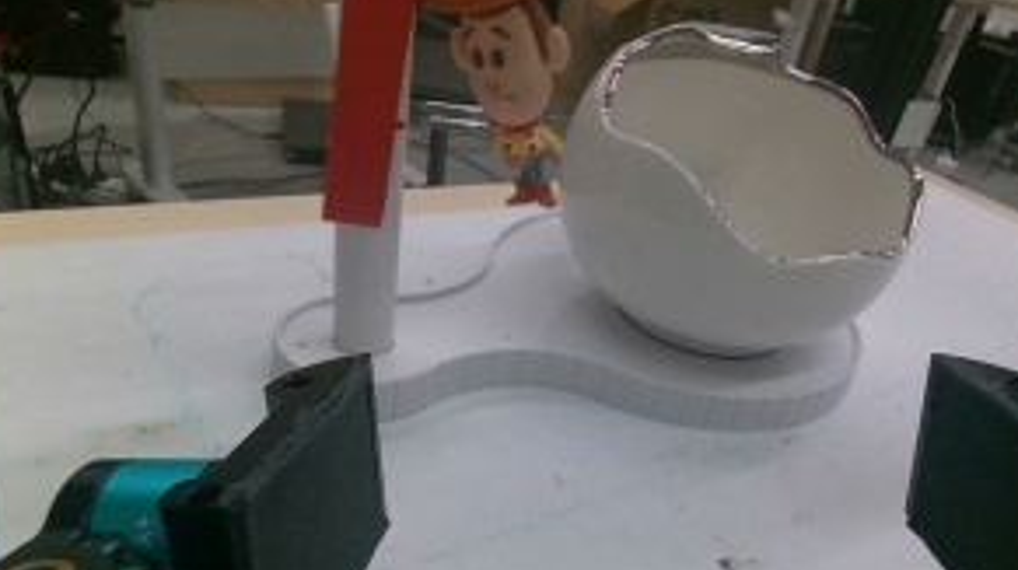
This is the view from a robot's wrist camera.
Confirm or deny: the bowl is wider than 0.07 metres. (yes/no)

Yes

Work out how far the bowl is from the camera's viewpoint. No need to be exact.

0.33 metres

